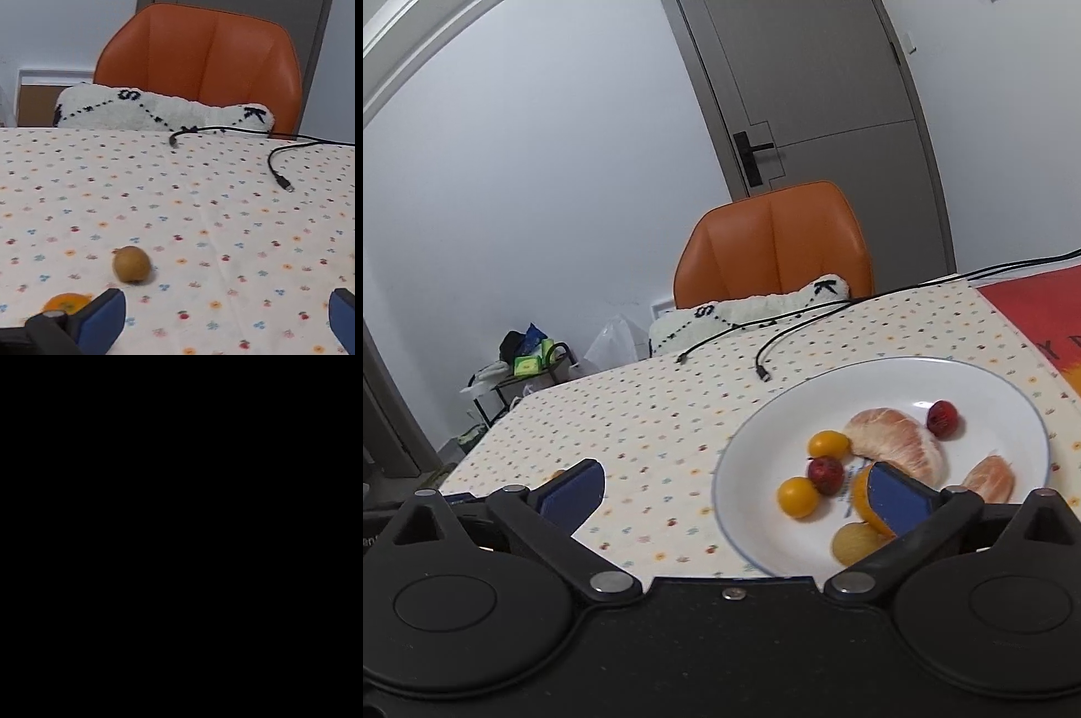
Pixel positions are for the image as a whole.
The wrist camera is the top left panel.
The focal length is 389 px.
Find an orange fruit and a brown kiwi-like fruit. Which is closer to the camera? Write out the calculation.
Orange fruit: pixel (66, 302), depth ≈ 20.2 cm
Brown kiwi-like fruit: pixel (132, 264), depth ≈ 26.5 cm
Compare the depths: 20.2 < 26.5
Closer to the camera: orange fruit
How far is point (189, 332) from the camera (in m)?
0.245
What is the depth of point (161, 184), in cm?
40.5
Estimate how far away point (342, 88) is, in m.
1.600
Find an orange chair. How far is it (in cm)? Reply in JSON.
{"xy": [199, 58], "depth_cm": 88.4}
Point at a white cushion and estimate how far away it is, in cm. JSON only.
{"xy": [162, 112], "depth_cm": 79.9}
